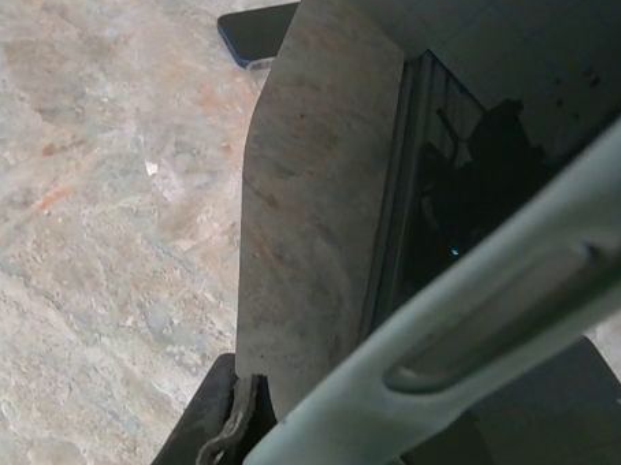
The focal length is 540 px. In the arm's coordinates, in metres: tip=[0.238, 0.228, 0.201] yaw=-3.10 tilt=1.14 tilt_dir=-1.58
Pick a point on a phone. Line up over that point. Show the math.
Phone: at (253, 33)
Where the gripper would land: below the picture
Error right in the picture ≈ 0.002 m
Error up in the picture ≈ 0.360 m
Picture right, in the arm's axes = (cos(yaw), sin(yaw)) = (cos(-3.10), sin(-3.10)) = (-0.999, -0.042)
Picture up, in the arm's axes = (-sin(yaw), cos(yaw)) = (0.042, -0.999)
Move = error right × picture right + error up × picture up = 0.002 × (-0.999, -0.042) + 0.360 × (0.042, -0.999) = (0.013, -0.360) m
New position = tip + move = (0.238, 0.228) + (0.013, -0.360) = (0.251, -0.132) m
Length of the move = √(0.013² + (-0.360)²) = 0.360 m
Lined up before moving (within 0.02 m)? 0.360 ≥ 0.02, so no
